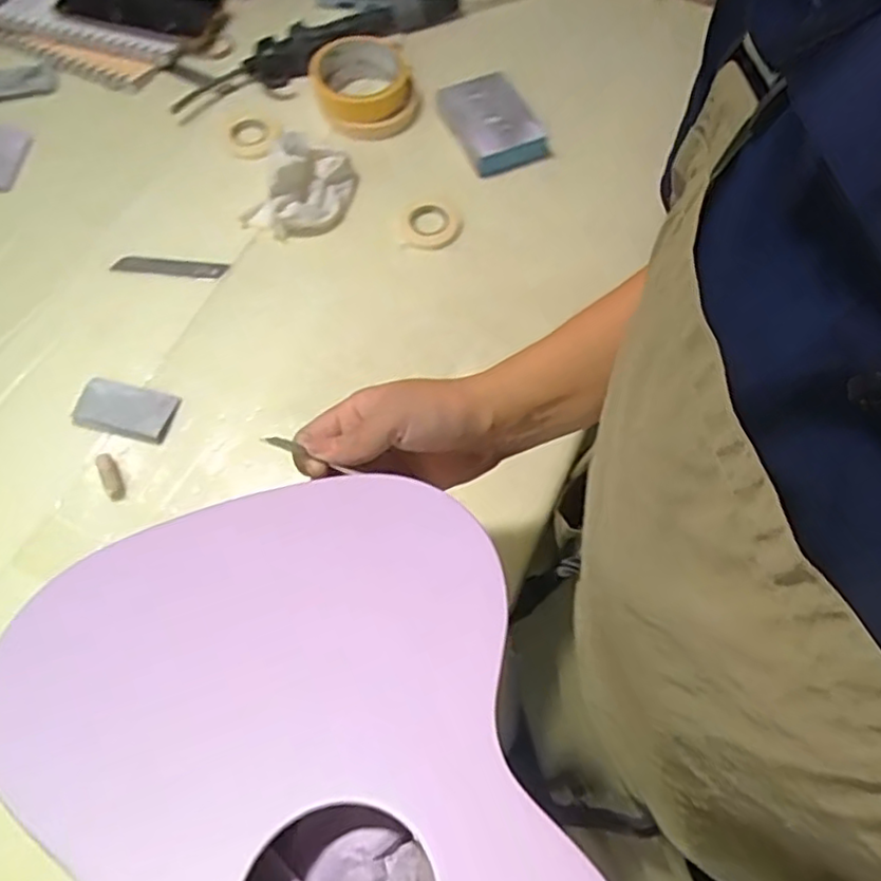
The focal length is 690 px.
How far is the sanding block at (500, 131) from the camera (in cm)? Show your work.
Opposite edges: (466, 80), (521, 166)
Actual span ≈ 9.8 cm
Span in pixels = √((521 - 466)² + (166 - 80)²) = 102 px
Depth = focal length · actual span / span in pixels = 690 · 9.8 / 102 = 66.3 cm
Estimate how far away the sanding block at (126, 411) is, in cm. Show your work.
Opposite edges: (78, 398), (172, 421)
Actual span ≈ 7.7 cm
Span in pixels = √((172 - 78)² + (421 - 398)²) = 97 px
Depth = focal length · actual span / span in pixels = 690 · 7.7 / 97 = 54.8 cm
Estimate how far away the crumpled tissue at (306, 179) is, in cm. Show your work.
Opposite edges: (323, 147), (281, 239)
Actual span ≈ 9.0 cm
Span in pixels = √((323 - 281)² + (239 - 147)²) = 101 px
Depth = focal length · actual span / span in pixels = 690 · 9.0 / 101 = 61.5 cm
